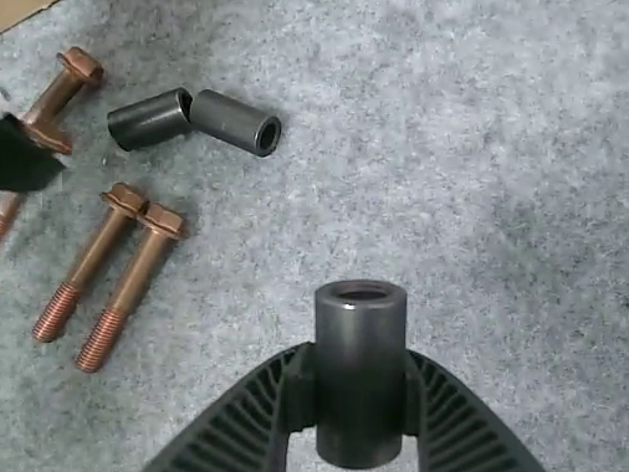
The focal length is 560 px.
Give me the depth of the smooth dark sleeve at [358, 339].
11.3 cm.
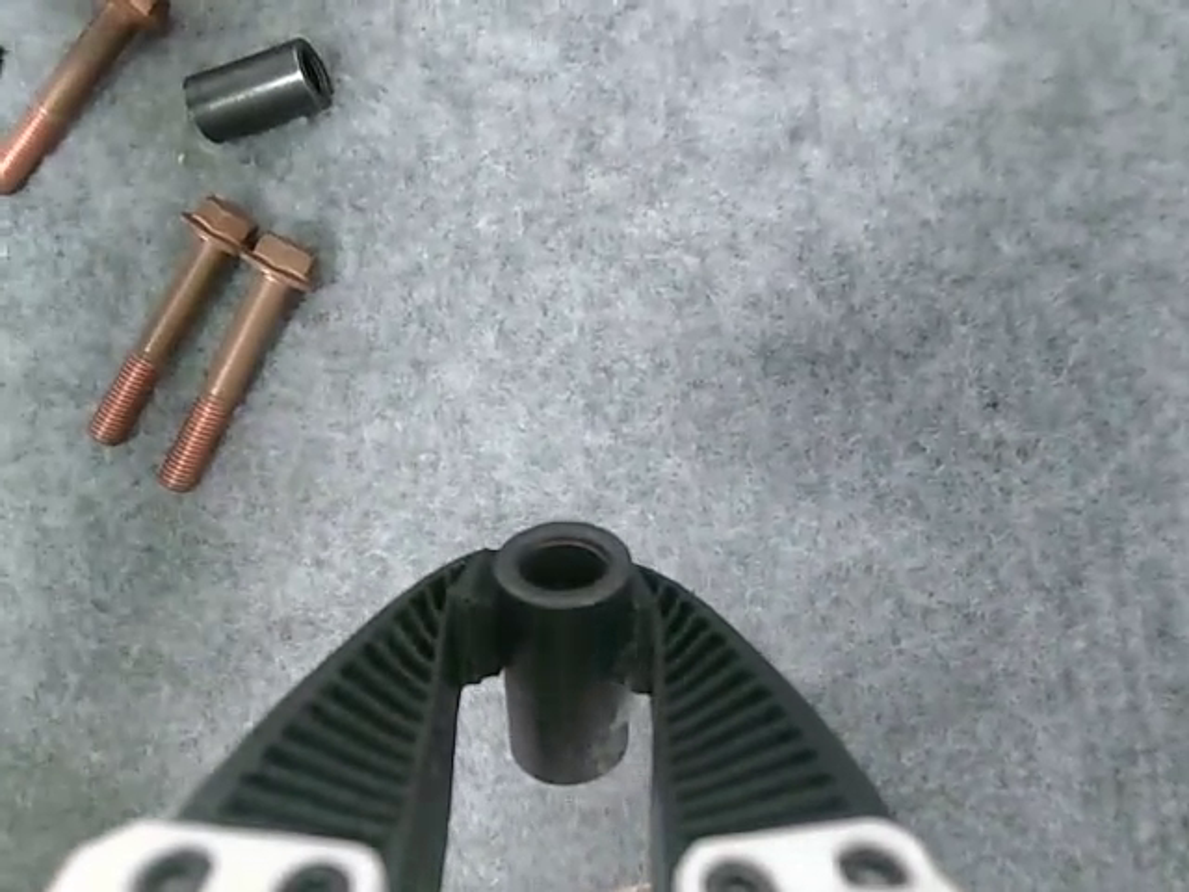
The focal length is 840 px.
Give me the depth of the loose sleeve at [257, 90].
21.8 cm.
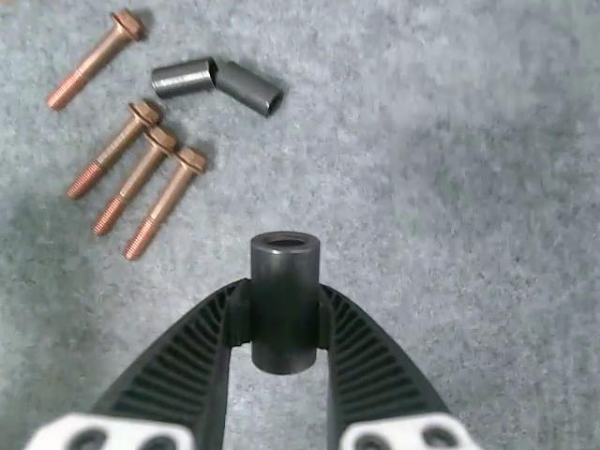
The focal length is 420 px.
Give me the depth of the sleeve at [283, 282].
11.4 cm.
